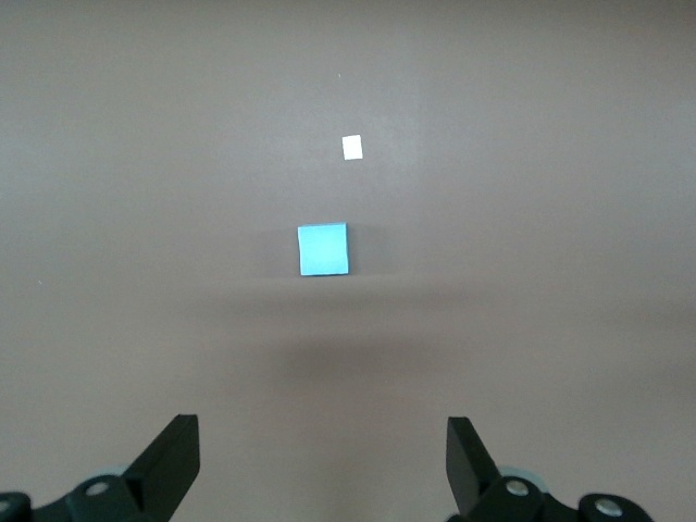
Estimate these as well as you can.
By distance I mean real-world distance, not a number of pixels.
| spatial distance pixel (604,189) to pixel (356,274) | 0.35 m |
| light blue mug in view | No |
